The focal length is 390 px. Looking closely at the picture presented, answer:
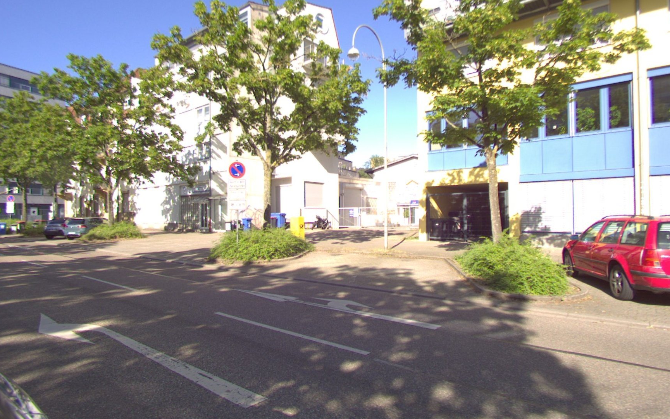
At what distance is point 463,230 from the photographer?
1703 centimetres

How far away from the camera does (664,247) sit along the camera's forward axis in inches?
243

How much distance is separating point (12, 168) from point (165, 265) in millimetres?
31811

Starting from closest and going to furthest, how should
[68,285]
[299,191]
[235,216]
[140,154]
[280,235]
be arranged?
[68,285] → [280,235] → [140,154] → [235,216] → [299,191]

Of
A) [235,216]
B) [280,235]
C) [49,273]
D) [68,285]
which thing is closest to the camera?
[68,285]

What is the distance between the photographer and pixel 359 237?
823 inches

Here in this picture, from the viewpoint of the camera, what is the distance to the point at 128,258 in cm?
1534

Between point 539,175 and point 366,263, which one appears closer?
point 366,263

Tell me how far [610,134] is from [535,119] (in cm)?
751

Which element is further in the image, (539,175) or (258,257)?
(539,175)

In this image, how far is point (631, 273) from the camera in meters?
6.82

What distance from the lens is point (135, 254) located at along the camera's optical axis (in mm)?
16652

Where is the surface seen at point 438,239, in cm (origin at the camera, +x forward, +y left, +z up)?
(1791, -475, -135)

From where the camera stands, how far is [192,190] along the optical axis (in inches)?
1230

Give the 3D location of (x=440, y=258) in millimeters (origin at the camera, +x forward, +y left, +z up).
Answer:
(12734, -3439, -1542)

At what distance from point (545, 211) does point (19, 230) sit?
4236cm

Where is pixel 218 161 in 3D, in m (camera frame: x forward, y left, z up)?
(29.40, 8.96, 3.61)

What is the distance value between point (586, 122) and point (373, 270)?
10687 millimetres

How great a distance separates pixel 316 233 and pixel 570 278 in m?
20.3

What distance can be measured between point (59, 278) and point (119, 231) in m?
16.5

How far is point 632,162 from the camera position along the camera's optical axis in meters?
13.6

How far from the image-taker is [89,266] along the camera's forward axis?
1222 centimetres
